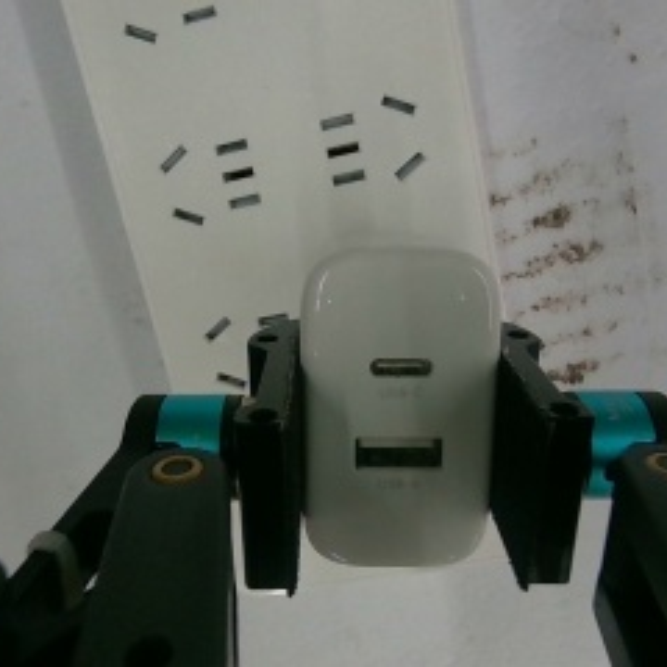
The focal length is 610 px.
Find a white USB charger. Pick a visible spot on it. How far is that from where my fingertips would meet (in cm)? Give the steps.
Where the fingertips would meet: at (372, 378), depth ≈ 11.2 cm
White USB charger: at (401, 404), depth ≈ 9.6 cm
Ahead = object depth - fingertip depth = 9.6 - 11.2 = -1.6 cm
Right of the fingertips ≈ 0.3 cm
Down from the fingertips ≈ 0.3 cm
Straight-line distance = √(ahead² + right² + down²) = √((-1.6)² + 0.3² + 0.3²) = 1.7 cm
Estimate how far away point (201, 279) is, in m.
0.148
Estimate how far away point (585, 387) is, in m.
0.175
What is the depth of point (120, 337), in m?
0.183
